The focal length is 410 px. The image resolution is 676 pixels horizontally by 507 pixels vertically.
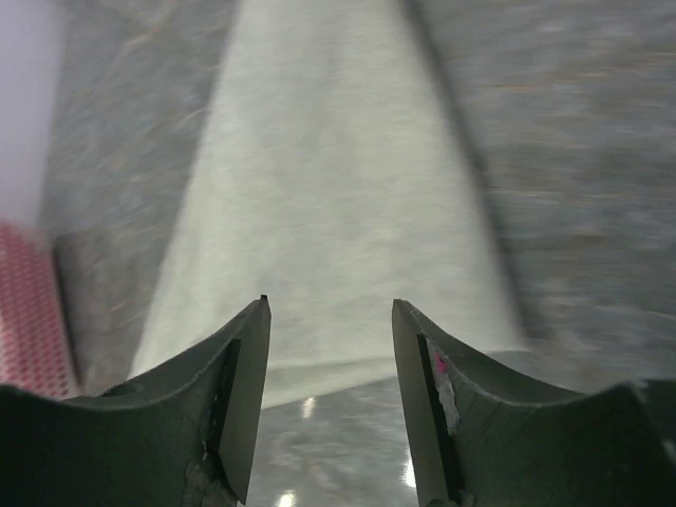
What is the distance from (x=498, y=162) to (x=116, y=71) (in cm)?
50.5

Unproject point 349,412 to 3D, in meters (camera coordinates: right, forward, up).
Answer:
(0.008, 0.265, -0.102)

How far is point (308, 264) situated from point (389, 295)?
0.227 feet

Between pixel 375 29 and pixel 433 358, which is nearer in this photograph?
pixel 433 358

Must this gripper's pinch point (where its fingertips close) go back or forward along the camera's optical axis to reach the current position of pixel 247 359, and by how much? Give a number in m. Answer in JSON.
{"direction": "back", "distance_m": 0.040}

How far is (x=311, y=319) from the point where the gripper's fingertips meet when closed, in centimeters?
14.4

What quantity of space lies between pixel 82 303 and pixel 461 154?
1.685ft

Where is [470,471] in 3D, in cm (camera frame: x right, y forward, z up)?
(2.2, 6.6, -3.5)

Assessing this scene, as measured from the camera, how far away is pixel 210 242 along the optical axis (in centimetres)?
36.7

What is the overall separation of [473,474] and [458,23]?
0.806ft

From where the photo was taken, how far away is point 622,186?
18.3cm

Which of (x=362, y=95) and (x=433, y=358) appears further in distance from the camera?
(x=362, y=95)

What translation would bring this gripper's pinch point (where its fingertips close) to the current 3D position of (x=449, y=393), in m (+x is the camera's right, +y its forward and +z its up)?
(0.023, -0.071, -0.006)

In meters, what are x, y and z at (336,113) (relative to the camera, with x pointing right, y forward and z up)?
(0.000, 0.288, 0.099)

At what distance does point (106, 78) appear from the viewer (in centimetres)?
53.6

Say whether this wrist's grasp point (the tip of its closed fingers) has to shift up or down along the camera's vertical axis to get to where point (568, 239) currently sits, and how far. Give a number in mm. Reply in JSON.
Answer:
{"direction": "up", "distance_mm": 28}

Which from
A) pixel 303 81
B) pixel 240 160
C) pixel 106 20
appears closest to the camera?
pixel 303 81

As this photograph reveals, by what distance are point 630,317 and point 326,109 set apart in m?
0.221

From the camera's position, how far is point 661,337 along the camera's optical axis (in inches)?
6.75

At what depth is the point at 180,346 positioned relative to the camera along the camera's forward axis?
0.385 metres

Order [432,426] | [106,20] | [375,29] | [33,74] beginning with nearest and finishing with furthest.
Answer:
[432,426] < [375,29] < [106,20] < [33,74]

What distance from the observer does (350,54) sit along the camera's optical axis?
285 millimetres

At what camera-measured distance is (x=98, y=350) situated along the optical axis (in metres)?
0.494

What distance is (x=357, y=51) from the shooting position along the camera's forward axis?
281 millimetres

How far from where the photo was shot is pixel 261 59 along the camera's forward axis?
0.342 meters

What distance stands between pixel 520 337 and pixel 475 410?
16.0 centimetres

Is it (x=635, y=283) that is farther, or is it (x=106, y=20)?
(x=106, y=20)
